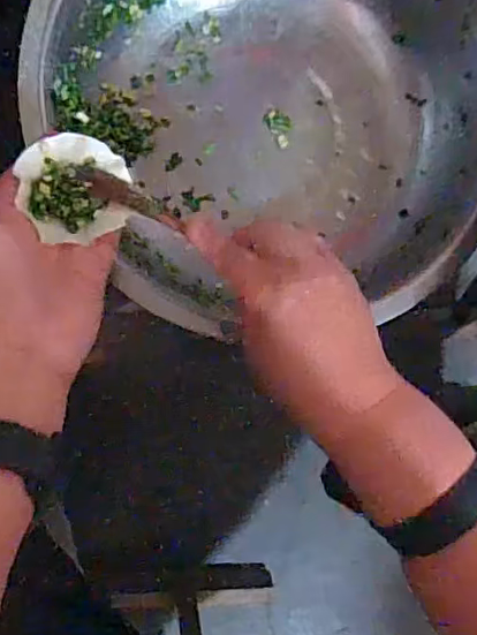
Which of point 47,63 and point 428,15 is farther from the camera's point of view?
point 428,15

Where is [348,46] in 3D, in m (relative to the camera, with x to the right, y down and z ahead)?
(0.090, -0.225, 0.562)

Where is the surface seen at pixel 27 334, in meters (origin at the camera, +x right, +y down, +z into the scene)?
(-0.102, 0.008, 0.303)

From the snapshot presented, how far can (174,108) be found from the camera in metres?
0.552

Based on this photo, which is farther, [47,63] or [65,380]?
[47,63]

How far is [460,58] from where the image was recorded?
51.7cm

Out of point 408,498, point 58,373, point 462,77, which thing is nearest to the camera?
point 58,373

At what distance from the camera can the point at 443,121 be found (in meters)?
0.535

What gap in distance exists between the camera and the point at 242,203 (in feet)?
1.835

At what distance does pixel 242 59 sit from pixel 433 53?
6.00 inches

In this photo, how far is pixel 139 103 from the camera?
1.774 ft

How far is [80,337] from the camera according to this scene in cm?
33.3

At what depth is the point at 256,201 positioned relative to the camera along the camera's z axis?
1.838ft

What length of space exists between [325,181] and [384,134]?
6.0 cm

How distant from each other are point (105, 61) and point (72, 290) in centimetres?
26.1

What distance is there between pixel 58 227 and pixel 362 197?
11.12 inches

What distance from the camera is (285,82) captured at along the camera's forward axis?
570mm

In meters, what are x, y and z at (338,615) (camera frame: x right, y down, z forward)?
(0.133, 0.401, 0.856)

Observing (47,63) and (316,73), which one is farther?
(316,73)

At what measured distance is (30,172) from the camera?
374 mm

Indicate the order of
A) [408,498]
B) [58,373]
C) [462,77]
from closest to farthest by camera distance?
1. [58,373]
2. [408,498]
3. [462,77]

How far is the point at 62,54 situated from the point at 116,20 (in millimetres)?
76

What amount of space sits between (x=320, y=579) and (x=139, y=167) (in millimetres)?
607
